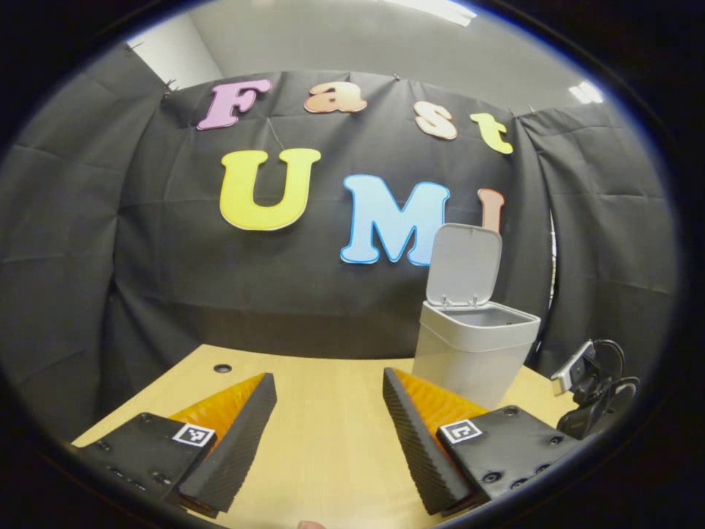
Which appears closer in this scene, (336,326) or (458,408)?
(458,408)

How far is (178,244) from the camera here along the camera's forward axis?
0.679 m

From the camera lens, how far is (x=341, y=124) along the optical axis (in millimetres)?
759

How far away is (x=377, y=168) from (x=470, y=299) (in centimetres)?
57.8

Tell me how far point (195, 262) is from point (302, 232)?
403 millimetres

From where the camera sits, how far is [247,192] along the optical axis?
0.707 m

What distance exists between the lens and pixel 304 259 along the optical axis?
2.445 feet

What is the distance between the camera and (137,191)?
0.635m

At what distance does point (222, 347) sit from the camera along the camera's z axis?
727 mm

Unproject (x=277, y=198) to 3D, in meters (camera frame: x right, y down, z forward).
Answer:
(-0.245, -0.257, 0.733)

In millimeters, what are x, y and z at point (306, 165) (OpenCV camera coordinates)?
(-148, -385, 728)

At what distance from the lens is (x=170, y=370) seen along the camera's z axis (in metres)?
0.466

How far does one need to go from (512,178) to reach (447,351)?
99.2cm

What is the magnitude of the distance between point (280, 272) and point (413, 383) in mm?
671

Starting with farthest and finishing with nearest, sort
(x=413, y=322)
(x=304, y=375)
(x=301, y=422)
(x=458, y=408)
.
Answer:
(x=413, y=322) > (x=304, y=375) > (x=301, y=422) > (x=458, y=408)

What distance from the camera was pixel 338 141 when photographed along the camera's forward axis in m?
0.759

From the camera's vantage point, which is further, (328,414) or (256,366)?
(256,366)

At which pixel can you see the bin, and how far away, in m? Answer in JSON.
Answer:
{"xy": [474, 353], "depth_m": 0.348}
